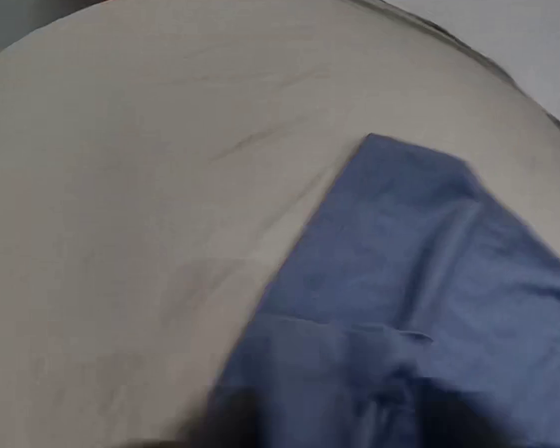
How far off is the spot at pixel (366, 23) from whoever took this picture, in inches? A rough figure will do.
That's 19in.
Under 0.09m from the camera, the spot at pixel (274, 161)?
No
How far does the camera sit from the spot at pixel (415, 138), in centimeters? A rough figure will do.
About 24cm.
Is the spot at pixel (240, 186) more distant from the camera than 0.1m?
Yes
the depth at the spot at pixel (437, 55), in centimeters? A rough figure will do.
Estimated at 48cm.
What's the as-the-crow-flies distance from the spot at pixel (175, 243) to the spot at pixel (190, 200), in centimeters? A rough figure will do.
3cm or so.
